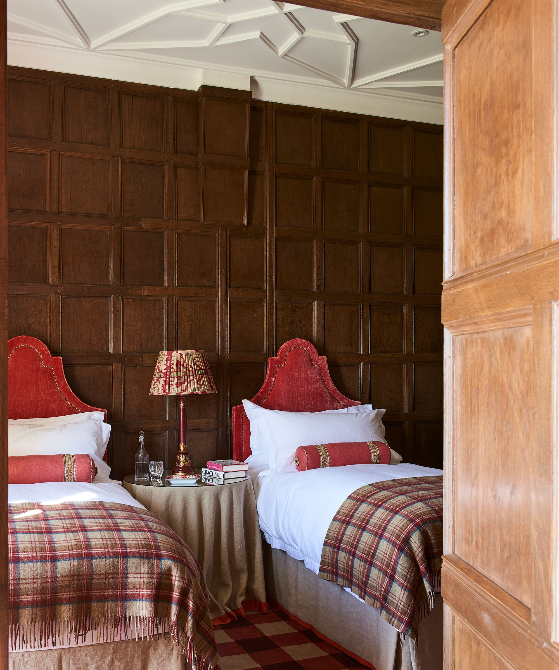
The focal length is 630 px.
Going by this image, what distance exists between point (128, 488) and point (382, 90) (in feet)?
10.5

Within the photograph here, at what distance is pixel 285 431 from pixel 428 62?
2.52 m

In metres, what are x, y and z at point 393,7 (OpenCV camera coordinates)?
(0.28, -0.81, 1.56)

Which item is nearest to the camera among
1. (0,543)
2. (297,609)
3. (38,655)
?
(0,543)

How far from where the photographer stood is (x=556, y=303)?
107 cm

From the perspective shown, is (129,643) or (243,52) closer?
(129,643)

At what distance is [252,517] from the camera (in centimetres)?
357

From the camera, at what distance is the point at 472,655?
136cm

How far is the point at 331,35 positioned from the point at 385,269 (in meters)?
1.63

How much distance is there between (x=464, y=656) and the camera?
140 cm

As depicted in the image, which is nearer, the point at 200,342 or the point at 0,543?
the point at 0,543

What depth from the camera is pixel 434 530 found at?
8.61 feet

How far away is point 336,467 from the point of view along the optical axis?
11.5 ft

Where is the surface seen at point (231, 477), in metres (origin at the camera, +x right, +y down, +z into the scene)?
(-0.27, 0.81, 3.55)

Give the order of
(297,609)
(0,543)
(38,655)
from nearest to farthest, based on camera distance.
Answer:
1. (0,543)
2. (38,655)
3. (297,609)

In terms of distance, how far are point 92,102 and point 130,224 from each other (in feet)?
2.55

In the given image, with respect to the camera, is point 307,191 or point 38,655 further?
point 307,191

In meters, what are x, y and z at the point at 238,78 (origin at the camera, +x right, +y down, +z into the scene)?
(-0.27, -1.69, 4.15)

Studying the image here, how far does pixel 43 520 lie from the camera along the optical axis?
2.36 metres

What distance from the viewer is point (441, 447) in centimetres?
470

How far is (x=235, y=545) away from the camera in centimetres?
347

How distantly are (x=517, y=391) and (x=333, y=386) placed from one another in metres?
3.15

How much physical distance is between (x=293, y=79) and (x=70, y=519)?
10.6 feet
